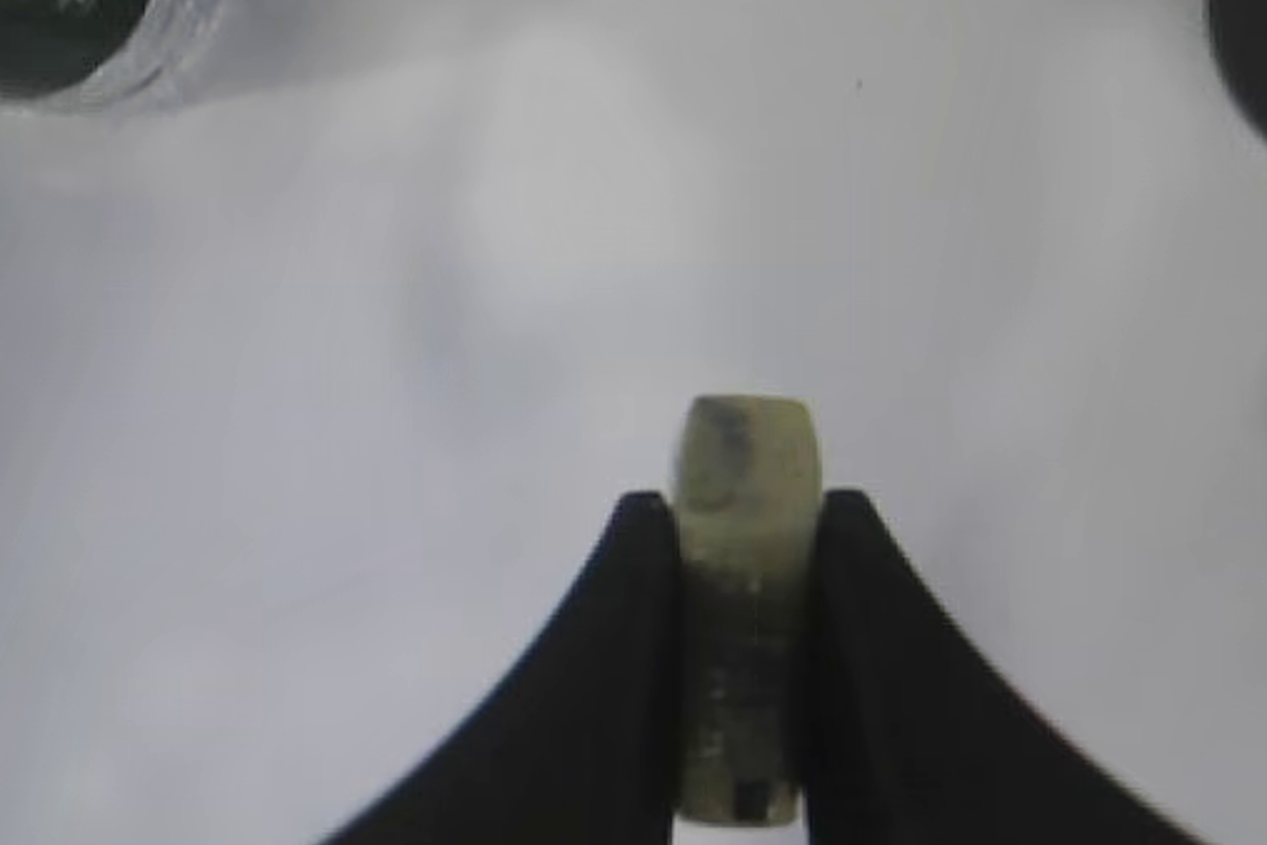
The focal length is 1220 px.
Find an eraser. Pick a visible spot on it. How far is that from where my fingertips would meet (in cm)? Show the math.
Where the fingertips would meet: pixel (735, 528), depth: about 12.1 cm
Eraser: pixel (743, 571), depth: about 10.2 cm
Forward = object depth - fingertip depth = 10.2 - 12.1 = -1.9 cm
Right of the fingertips: about 0.1 cm
Down from the fingertips: about 0.0 cm
Total distance = sqrt(forward^2 + right^2 + down^2) = sqrt((-1.9)^2 + 0.1^2 + 0.0^2) = 1.9 cm
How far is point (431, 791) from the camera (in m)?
0.071
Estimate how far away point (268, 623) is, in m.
0.267
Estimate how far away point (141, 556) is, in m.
0.270
